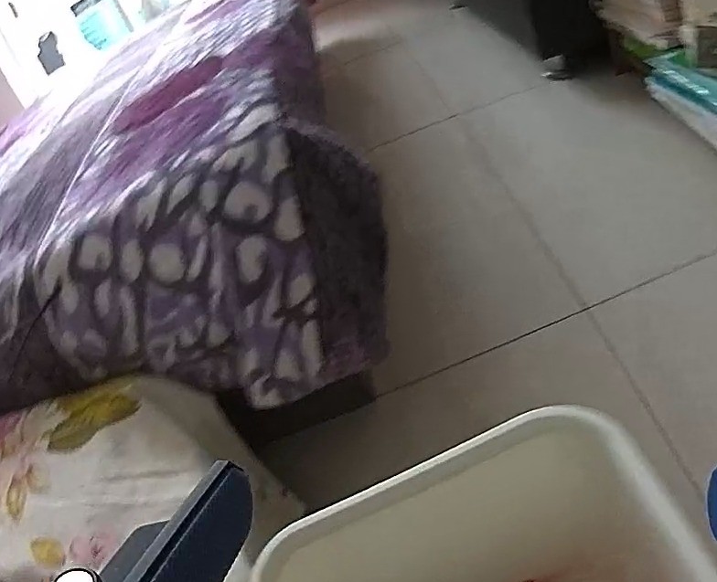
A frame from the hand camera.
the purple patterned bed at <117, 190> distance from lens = 526mm.
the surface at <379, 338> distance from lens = 560mm.
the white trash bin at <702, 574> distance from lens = 193mm.
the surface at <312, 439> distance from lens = 678mm.
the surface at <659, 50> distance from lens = 764mm.
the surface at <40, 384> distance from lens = 529mm.
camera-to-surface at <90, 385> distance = 528mm.
